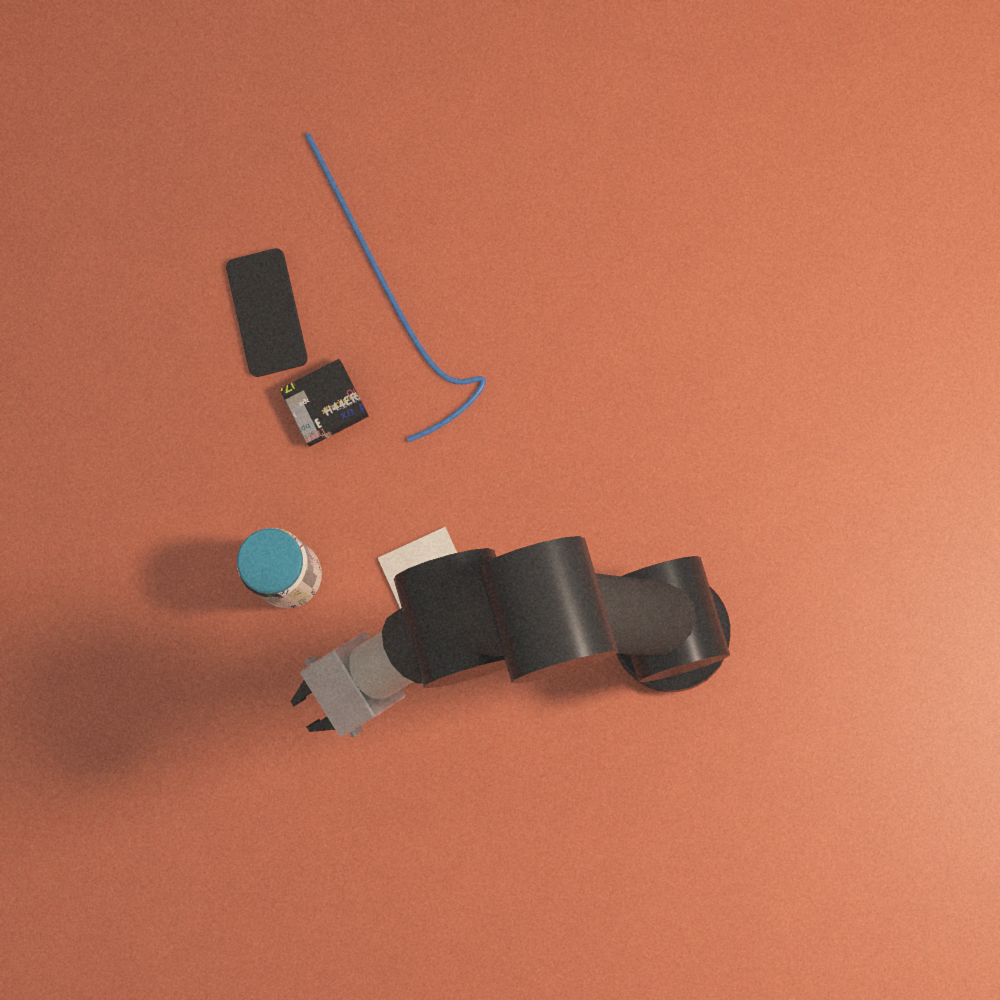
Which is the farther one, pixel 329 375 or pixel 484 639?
pixel 329 375

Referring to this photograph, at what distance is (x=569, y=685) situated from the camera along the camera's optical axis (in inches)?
105.42

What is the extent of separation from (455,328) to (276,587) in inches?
15.10

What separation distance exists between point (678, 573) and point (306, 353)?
0.544m

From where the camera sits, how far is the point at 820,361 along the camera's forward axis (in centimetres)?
271.2

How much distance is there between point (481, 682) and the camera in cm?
268.6

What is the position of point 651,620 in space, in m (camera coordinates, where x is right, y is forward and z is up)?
(0.148, 2.340, -0.117)

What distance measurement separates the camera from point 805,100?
2760 mm

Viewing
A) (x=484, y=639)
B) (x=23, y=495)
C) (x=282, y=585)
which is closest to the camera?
(x=484, y=639)

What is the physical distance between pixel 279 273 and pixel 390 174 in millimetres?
173

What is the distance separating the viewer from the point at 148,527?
2.745 meters

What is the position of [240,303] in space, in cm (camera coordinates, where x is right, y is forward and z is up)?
(-29.9, 276.9, 22.7)

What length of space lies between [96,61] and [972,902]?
1.395 m

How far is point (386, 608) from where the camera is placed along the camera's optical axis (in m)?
2.708

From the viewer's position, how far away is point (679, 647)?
8.118 feet

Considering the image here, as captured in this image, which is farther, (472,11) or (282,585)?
(472,11)

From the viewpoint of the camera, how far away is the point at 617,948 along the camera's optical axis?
2.629m
